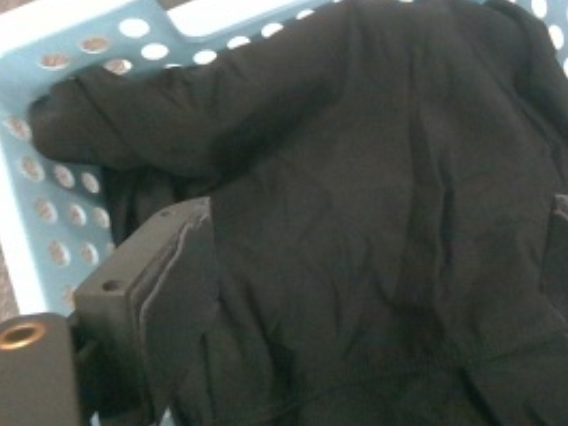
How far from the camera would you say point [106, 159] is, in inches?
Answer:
6.7 inches.
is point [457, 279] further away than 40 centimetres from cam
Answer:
No.
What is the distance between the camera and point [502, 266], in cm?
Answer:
17.5 centimetres.
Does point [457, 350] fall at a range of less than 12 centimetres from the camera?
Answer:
No.
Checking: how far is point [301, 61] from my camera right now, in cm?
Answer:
17.6 centimetres.
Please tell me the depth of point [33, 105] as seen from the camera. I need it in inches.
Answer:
6.6 inches.
